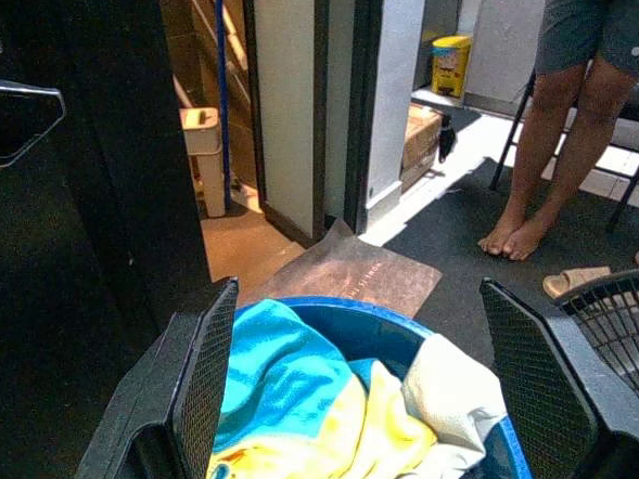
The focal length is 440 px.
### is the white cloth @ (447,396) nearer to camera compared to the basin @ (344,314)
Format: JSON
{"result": true}

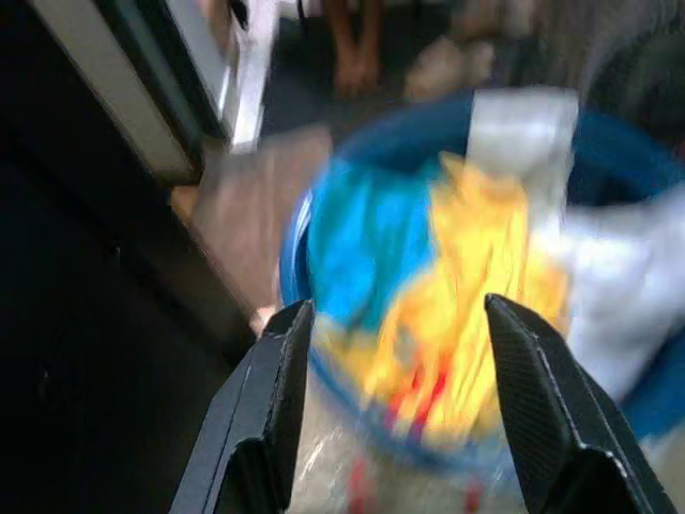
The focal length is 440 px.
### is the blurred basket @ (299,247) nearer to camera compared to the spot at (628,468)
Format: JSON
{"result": false}

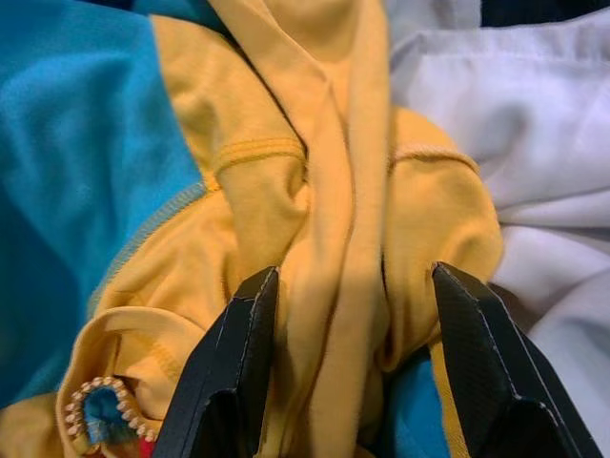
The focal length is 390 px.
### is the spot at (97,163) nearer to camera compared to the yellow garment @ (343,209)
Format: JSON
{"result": false}

